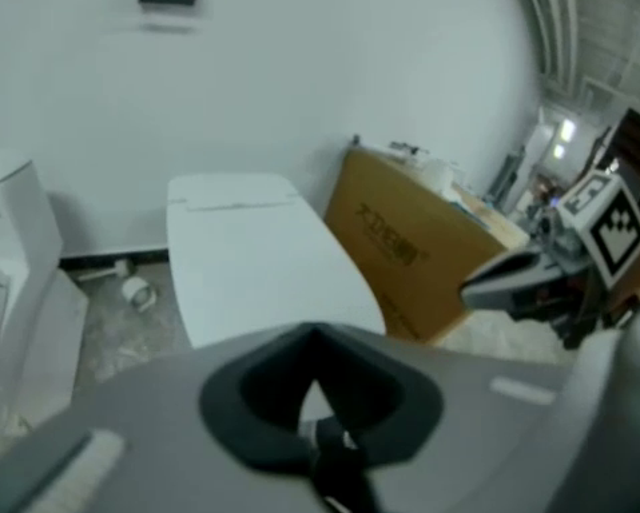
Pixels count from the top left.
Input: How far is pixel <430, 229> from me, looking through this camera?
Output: 61.7 centimeters.
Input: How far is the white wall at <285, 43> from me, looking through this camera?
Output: 43.4 centimeters.
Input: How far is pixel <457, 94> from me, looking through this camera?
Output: 92.5 centimeters.
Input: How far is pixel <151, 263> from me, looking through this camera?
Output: 77.7 centimeters.
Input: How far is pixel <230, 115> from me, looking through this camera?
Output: 54.1 centimeters.
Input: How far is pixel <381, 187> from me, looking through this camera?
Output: 74.6 centimeters.
